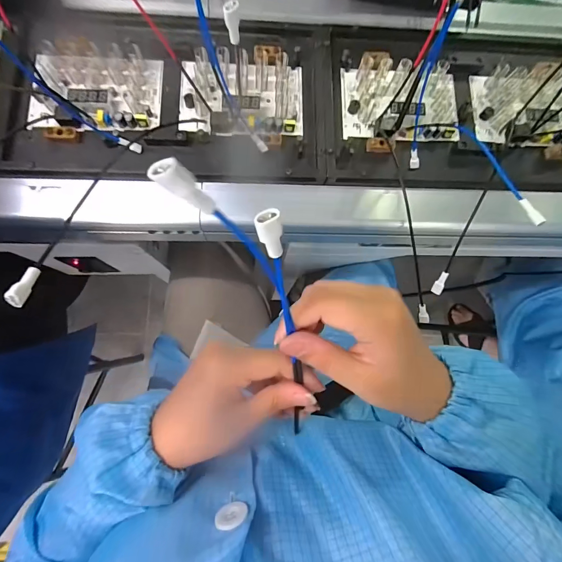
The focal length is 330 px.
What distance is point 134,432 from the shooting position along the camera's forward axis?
0.229 meters

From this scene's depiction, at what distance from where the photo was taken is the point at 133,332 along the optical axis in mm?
1072

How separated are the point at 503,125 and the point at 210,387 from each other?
429 millimetres

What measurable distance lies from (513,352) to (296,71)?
638mm

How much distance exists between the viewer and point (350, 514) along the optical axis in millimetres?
200

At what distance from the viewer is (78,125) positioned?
35.5 cm

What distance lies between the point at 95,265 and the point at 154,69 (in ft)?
1.033

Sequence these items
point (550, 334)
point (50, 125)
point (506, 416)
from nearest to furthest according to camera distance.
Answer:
point (506, 416) < point (50, 125) < point (550, 334)

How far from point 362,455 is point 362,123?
13.33 inches

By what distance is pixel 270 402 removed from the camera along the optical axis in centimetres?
22.4

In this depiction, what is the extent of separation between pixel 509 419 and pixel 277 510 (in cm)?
15.6

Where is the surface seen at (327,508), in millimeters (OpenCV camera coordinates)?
(29, 142, 208)

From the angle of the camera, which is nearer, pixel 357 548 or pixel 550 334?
pixel 357 548

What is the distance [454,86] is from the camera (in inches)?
15.62

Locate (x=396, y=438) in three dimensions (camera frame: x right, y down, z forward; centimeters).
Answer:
(8.5, 11.5, 24.5)

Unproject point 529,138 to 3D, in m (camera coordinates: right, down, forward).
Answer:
(0.283, -0.163, 0.380)

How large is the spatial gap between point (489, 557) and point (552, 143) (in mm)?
424

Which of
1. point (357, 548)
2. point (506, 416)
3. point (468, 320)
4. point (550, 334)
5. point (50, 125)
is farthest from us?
point (468, 320)

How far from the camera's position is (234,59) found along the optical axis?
1.216 ft

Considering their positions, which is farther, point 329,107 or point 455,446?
point 329,107

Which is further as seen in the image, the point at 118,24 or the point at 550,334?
the point at 550,334

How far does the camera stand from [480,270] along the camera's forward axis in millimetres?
922

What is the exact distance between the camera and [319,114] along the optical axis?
381 mm
